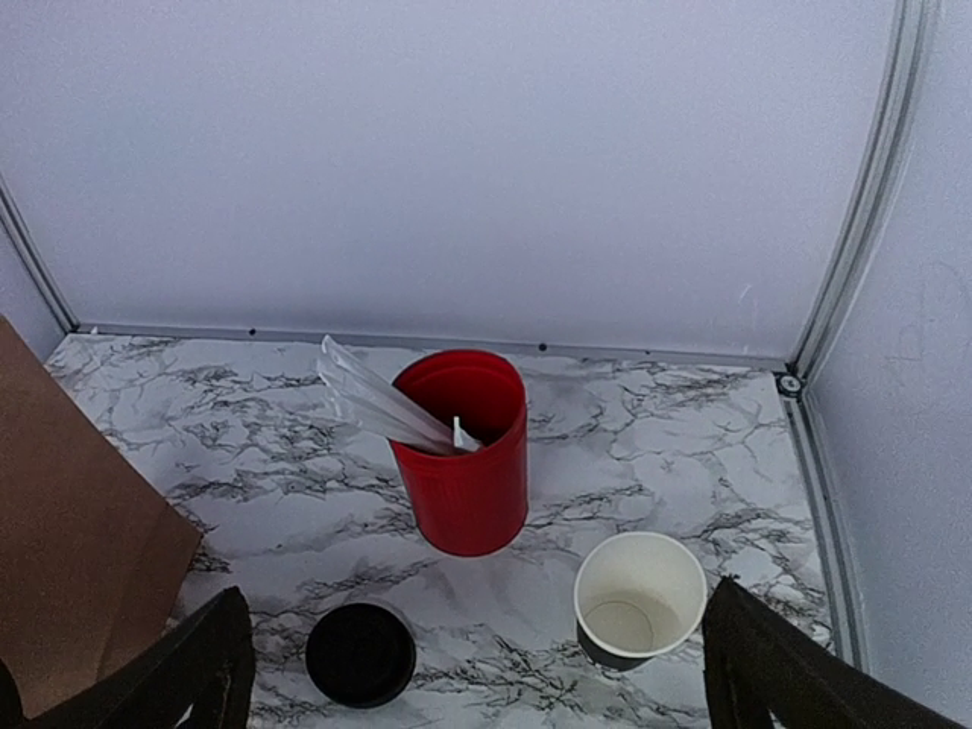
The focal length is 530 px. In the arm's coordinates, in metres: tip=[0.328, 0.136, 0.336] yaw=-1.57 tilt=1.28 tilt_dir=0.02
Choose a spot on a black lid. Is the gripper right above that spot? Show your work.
Black lid: at (359, 653)
Spot straight below the gripper: below the image
Gap right in the image ≈ -0.113 m
Gap up in the image ≈ 0.075 m
Image right, in the arm's axes = (cos(yaw), sin(yaw)) = (cos(-1.57), sin(-1.57)) = (0.001, -1.000)
Image up, in the arm's axes = (-sin(yaw), cos(yaw)) = (1.000, 0.001)
Move = gap right × image right + gap up × image up = -0.113 × (0.001, -1.000) + 0.075 × (1.000, 0.001) = (0.075, 0.113) m
Target = tip + move = (0.328, 0.136) + (0.075, 0.113) = (0.403, 0.249) m
Length of the move = √(0.075² + 0.113²) = 0.136 m
Lined up (within 0.02 m)? 0.136 ≥ 0.02, so no
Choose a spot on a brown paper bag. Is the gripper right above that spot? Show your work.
Brown paper bag: at (96, 550)
Spot straight below the gripper: below the image
Gap right in the image ≈ -0.312 m
Gap up in the image ≈ 0.102 m
Image right, in the arm's axes = (cos(yaw), sin(yaw)) = (cos(-1.57), sin(-1.57)) = (0.001, -1.000)
Image up, in the arm's axes = (-sin(yaw), cos(yaw)) = (1.000, 0.001)
Move = gap right × image right + gap up × image up = -0.312 × (0.001, -1.000) + 0.102 × (1.000, 0.001) = (0.102, 0.312) m
Target = tip + move = (0.328, 0.136) + (0.102, 0.312) = (0.430, 0.448) m
Length of the move = √(0.102² + 0.312²) = 0.328 m
Lined up (within 0.02 m)? 0.328 ≥ 0.02, so no
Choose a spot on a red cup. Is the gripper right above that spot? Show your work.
Red cup: at (467, 497)
Spot straight below the gripper: below the image
Gap right in the image ≈ -0.022 m
Gap up in the image ≈ 0.172 m
Image right, in the arm's axes = (cos(yaw), sin(yaw)) = (cos(-1.57), sin(-1.57)) = (0.001, -1.000)
Image up, in the arm's axes = (-sin(yaw), cos(yaw)) = (1.000, 0.001)
Move = gap right × image right + gap up × image up = -0.022 × (0.001, -1.000) + 0.172 × (1.000, 0.001) = (0.172, 0.022) m
Target = tip + move = (0.328, 0.136) + (0.172, 0.022) = (0.500, 0.158) m
Length of the move = √(0.172² + 0.022²) = 0.173 m
Lined up (within 0.02 m)? 0.173 ≥ 0.02, so no
